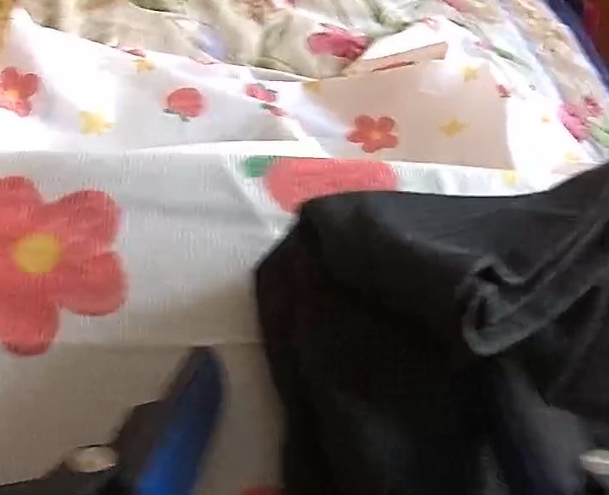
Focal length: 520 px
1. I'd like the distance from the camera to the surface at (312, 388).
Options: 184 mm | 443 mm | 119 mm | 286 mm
119 mm
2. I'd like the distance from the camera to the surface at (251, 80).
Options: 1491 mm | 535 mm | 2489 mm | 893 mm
535 mm
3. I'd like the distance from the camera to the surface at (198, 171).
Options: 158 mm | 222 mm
158 mm
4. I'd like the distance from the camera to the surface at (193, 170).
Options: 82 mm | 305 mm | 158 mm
158 mm
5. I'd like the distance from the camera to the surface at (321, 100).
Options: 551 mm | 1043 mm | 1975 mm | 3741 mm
551 mm
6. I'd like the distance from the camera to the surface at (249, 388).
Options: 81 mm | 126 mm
126 mm
